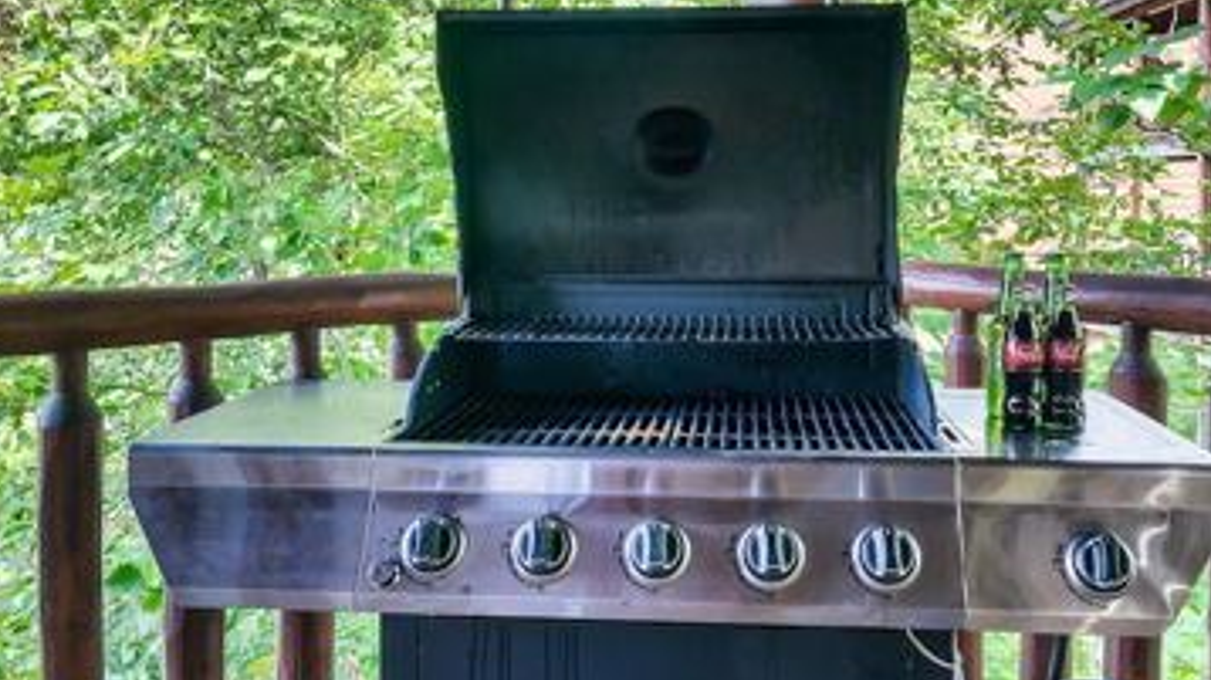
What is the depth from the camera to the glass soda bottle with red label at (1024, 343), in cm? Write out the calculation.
Edges: (1022, 269), (1019, 437)
Real span across the view ≈ 19.2 cm
Span in pixels = √((1022 - 1019)² + (437 - 269)²) = 168 px
Focal length ≈ 950 px
Depth = focal length × real span / span in pixels = 950 × 19.2 / 168 = 108.6 cm
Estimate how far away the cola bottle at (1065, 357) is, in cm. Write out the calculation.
Edges: (1065, 255), (1062, 438)
Real span across the view ≈ 20.8 cm
Span in pixels = √((1065 - 1062)² + (438 - 255)²) = 183 px
Depth = focal length × real span / span in pixels = 950 × 20.8 / 183 = 108.0 cm
